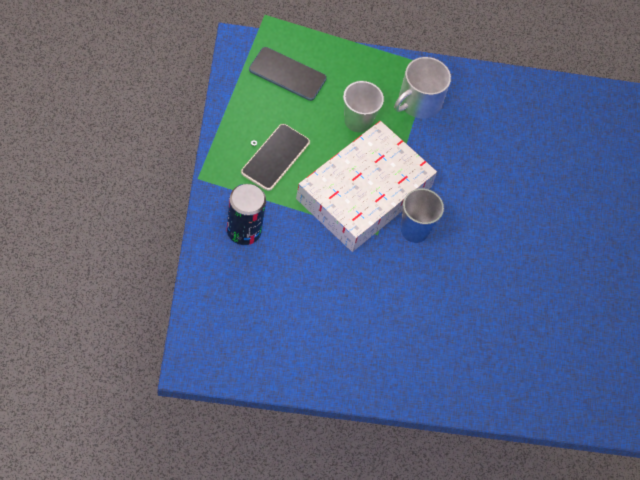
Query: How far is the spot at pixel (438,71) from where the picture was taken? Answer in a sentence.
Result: The distance from the camera to the spot at pixel (438,71) is 8.7 ft.
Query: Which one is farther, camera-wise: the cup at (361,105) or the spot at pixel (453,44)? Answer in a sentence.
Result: Between the cup at (361,105) and the spot at pixel (453,44), the object deeper in the scene is the spot at pixel (453,44).
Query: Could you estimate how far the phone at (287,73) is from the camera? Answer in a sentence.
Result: The distance between the lens and the phone at (287,73) is 8.8 ft.
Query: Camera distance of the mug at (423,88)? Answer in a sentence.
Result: Relative to the camera, the mug at (423,88) sits at a depth of 8.8 ft.
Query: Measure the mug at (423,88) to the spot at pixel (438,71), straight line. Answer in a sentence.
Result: The real-world distance between the mug at (423,88) and the spot at pixel (438,71) is approximately 0.2 ft.
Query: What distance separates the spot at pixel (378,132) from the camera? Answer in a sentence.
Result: As far as I can tell, the spot at pixel (378,132) is 8.4 ft from the camera.
